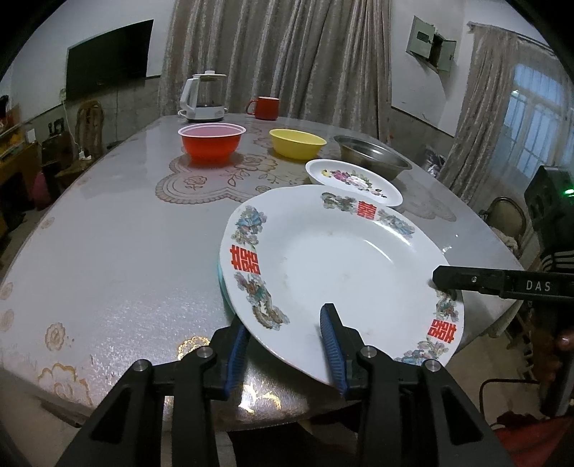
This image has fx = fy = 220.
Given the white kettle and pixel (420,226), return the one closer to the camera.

Looks like pixel (420,226).

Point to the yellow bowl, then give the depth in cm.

(297,143), 36.7 cm

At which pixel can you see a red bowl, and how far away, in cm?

(212,142), 29.4 cm

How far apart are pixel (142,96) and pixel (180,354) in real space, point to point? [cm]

~223.5 cm

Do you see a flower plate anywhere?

yes

